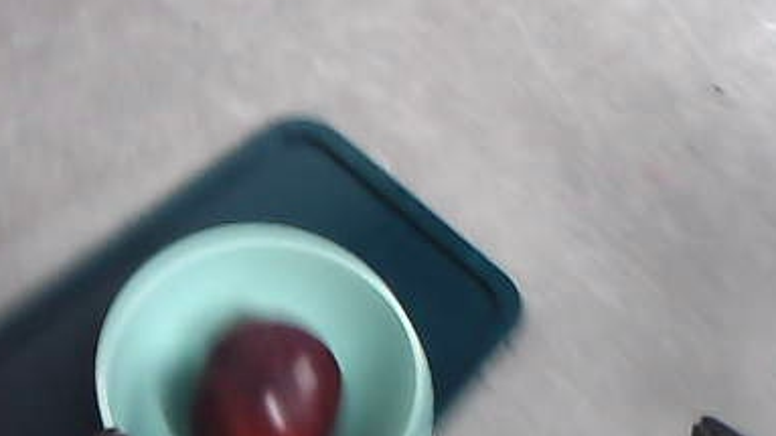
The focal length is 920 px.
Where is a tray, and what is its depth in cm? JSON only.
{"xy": [420, 250], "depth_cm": 46.2}
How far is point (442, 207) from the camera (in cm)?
48.5
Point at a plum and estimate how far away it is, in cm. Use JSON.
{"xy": [268, 402], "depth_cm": 35.1}
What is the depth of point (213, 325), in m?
0.387
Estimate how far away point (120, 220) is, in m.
0.429
